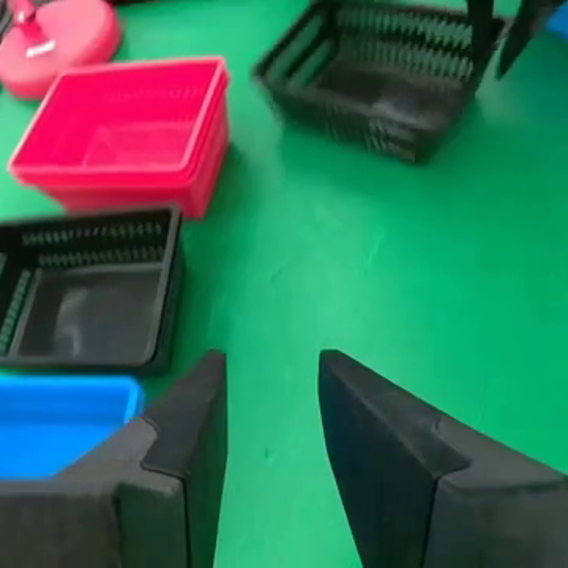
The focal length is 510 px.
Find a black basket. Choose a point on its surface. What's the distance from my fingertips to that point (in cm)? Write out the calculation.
Where the fingertips would meet: pixel (273, 379), depth: about 11.0 cm
Black basket: pixel (371, 71), depth: about 42.3 cm
Ahead = object depth - fingertip depth = 42.3 - 11.0 = 31.3 cm
Right of the fingertips: about 11.0 cm
Down from the fingertips: about -20.1 cm
Total distance = sqrt(ahead^2 + right^2 + down^2) = sqrt(31.3^2 + 11.0^2 + (-20.1)^2) = 38.8 cm
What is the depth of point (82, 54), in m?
0.524
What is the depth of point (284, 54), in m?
0.395
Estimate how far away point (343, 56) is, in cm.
43.2
